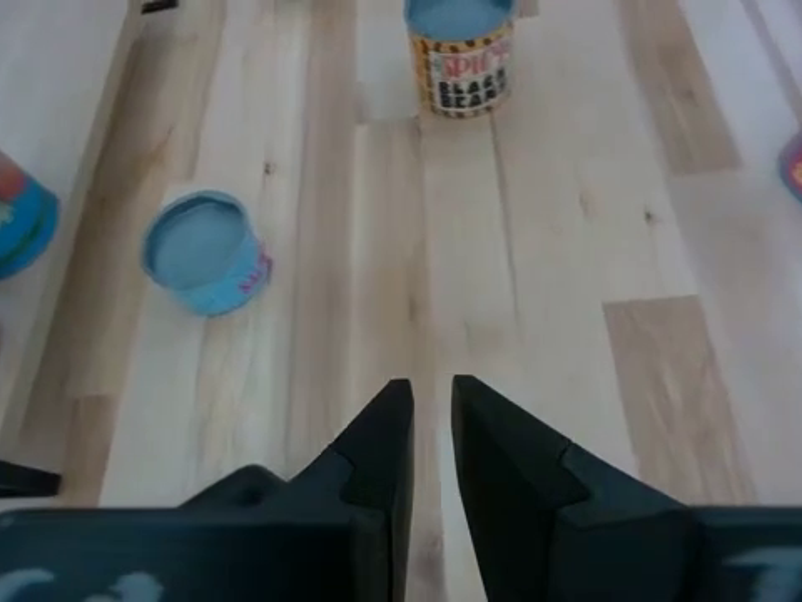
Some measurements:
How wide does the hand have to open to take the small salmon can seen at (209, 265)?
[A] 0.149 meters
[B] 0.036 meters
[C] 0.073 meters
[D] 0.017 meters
C
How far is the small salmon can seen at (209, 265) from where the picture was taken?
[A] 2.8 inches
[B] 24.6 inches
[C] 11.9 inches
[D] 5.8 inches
C
